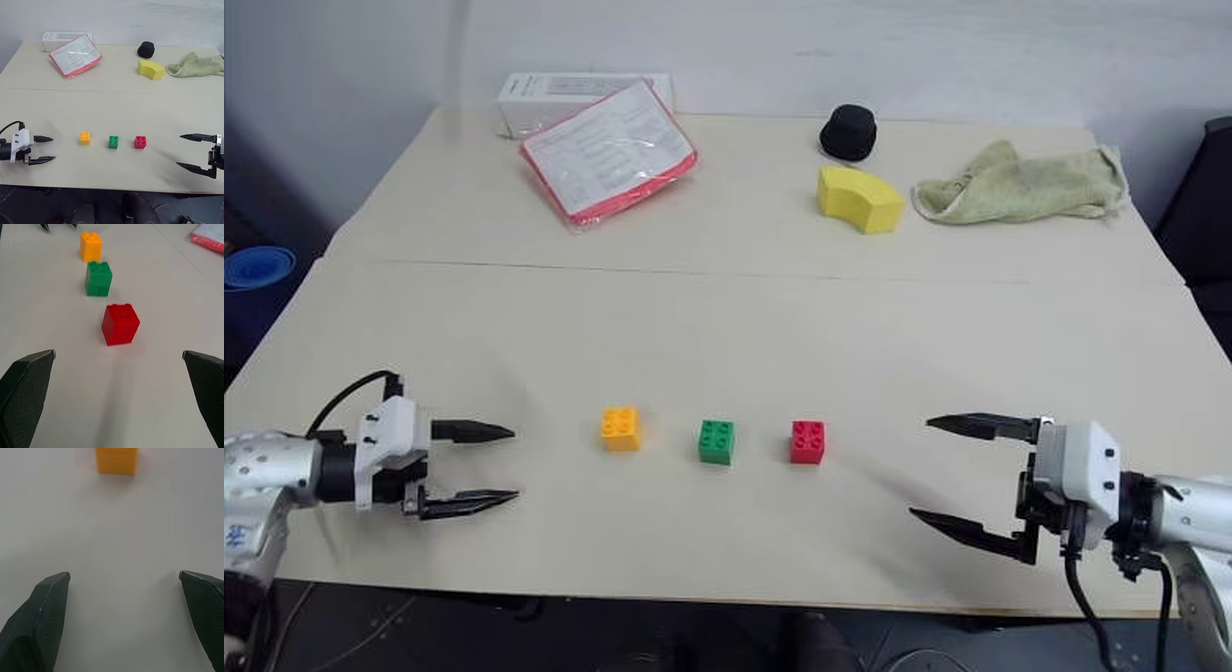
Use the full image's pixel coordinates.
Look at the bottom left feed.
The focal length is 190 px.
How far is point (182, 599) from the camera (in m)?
0.10
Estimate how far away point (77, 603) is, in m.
0.10
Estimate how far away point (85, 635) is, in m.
0.09
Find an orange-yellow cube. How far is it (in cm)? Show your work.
Position in the image: (116, 460)
Opposite edges: (96, 462), (136, 462)
Size in the image = 136 - 96 = 40 px
Physical size ≈ 3.1 cm
Depth = focal length * physical size / size in the image = 190 * 3.1 / 40 = 14.7 cm
